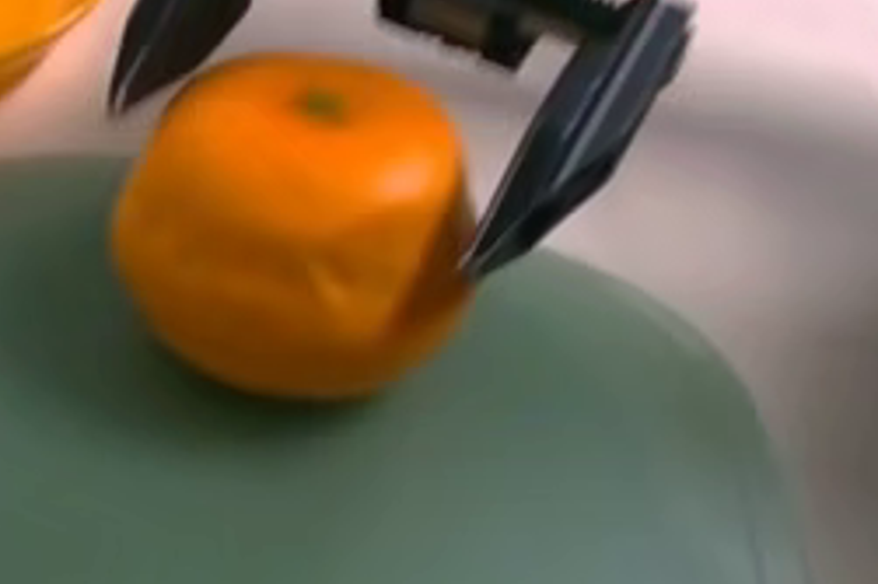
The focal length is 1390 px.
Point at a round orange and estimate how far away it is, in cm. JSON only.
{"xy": [295, 197], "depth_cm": 24.8}
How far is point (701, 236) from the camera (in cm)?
34.6
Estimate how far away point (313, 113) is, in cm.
26.0
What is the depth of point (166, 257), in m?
0.254
